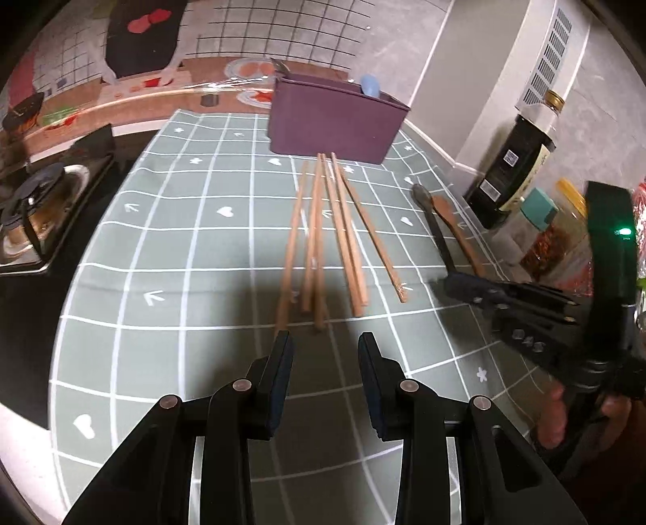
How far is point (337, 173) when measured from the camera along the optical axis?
295 mm

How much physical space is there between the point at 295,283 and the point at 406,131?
1.398 feet

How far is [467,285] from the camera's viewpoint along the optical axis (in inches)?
6.48

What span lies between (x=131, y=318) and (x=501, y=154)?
0.467 meters

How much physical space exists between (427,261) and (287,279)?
14.6 centimetres

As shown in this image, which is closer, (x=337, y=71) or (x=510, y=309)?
(x=510, y=309)

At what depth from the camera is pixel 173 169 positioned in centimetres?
23.3

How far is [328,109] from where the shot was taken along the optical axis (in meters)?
0.263

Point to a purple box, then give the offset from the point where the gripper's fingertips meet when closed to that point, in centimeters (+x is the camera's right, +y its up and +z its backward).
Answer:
(335, 120), offset (1.5, 23.3, -14.9)

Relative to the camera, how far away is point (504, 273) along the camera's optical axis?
26.1 centimetres

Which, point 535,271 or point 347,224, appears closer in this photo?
point 347,224

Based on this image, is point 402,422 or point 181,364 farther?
point 181,364

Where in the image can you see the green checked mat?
[181,262]

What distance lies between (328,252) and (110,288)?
0.595ft

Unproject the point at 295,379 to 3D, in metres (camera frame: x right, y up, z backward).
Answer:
(-0.017, -0.064, -0.141)

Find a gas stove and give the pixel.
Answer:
[36,210]

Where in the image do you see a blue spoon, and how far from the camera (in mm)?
(370, 84), 298 mm

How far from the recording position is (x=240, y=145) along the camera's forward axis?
30.0 centimetres

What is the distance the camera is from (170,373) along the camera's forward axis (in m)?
0.120

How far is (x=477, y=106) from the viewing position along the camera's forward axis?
263 millimetres

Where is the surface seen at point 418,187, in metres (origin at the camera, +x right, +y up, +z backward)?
(0.135, 0.122, -0.322)
